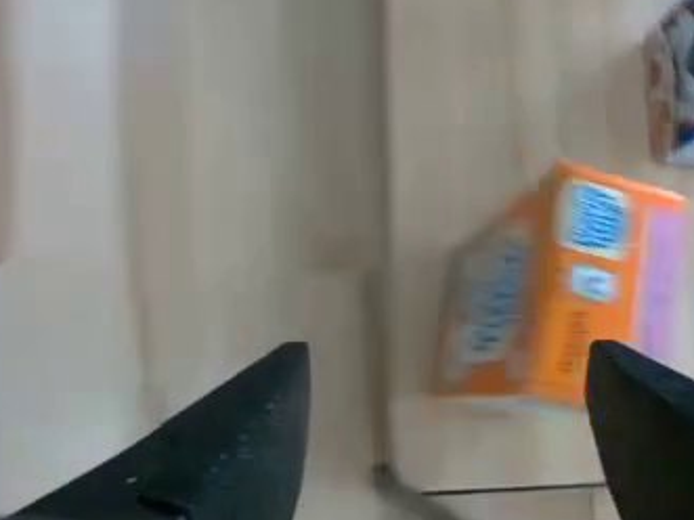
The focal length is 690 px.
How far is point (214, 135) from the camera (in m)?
0.361
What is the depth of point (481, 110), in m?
0.346
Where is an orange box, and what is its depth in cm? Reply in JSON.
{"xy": [565, 275], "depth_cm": 20.1}
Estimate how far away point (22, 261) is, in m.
0.329
